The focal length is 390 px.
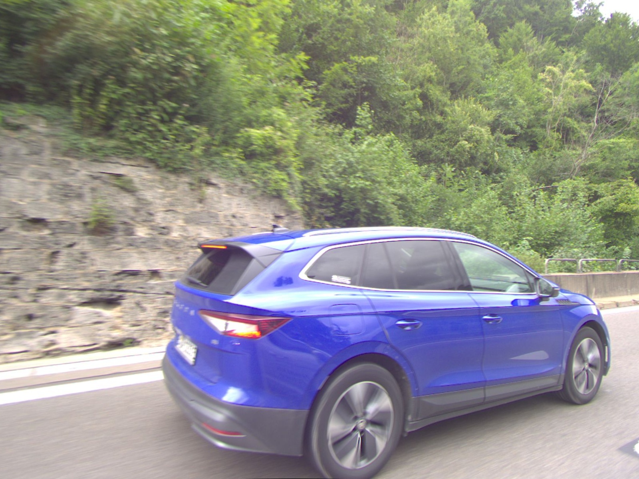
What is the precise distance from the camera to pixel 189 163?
680 centimetres

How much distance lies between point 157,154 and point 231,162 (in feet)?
4.36

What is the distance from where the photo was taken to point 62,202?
553cm

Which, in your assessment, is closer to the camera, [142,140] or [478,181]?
[142,140]

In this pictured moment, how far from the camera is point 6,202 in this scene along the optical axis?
5.13 m

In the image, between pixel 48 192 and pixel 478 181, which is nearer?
pixel 48 192

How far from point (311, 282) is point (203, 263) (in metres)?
0.68

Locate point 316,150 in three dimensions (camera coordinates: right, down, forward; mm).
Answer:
(-81, -1924, 8870)

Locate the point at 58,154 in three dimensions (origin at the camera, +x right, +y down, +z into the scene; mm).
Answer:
(-3905, -1225, 5690)

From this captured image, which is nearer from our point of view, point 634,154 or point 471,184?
point 471,184

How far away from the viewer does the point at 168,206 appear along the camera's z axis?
20.8 ft

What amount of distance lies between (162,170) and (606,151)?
45.2 m

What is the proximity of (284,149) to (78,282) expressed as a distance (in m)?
6.46

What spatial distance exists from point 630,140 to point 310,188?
40.3m

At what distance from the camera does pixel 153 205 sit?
6.23 metres

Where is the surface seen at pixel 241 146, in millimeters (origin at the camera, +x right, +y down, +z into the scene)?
(-1497, -1714, 7471)

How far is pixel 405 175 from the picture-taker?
12826 mm

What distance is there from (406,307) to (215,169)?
5.28 metres

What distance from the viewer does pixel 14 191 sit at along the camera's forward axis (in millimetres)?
5205

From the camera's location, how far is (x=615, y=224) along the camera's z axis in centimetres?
3204

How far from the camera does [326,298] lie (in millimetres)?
2438

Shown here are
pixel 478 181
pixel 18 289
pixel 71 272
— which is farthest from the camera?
pixel 478 181

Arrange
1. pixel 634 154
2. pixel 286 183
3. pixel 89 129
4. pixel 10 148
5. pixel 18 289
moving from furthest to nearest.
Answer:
pixel 634 154 → pixel 286 183 → pixel 89 129 → pixel 10 148 → pixel 18 289
